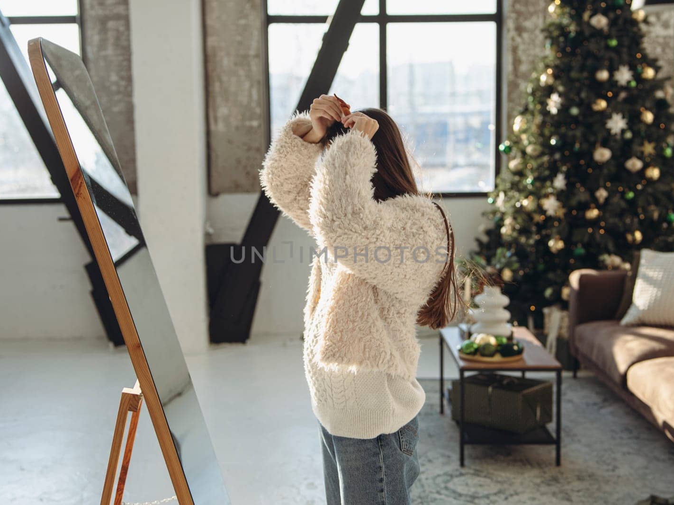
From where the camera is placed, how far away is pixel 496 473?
8.94 ft

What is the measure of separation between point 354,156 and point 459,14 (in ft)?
14.5

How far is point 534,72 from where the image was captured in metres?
4.66

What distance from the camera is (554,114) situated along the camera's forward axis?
440cm

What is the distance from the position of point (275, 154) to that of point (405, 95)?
157 inches

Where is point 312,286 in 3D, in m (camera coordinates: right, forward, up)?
(-0.06, 1.57, -0.08)

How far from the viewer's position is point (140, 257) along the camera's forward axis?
5.21ft

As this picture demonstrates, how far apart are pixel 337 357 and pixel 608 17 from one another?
3.86 meters

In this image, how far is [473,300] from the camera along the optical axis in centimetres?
289

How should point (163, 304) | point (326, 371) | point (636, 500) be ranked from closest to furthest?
point (326, 371) < point (163, 304) < point (636, 500)

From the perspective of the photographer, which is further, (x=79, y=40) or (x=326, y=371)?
(x=79, y=40)

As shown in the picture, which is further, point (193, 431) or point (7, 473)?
point (7, 473)

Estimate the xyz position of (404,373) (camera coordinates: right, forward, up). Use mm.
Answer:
(141, 1437, -253)

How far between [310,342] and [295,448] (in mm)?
1652

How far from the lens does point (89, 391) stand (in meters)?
3.90

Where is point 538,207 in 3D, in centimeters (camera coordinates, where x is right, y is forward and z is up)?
(130, 443, 29)

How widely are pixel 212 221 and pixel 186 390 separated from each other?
371 cm

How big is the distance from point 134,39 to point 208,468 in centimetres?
364

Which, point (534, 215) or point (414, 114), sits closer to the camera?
point (534, 215)

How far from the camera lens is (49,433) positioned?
3.25m

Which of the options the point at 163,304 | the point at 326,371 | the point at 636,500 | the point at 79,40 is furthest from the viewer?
the point at 79,40

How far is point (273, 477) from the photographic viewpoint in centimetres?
272

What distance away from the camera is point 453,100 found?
17.8 feet
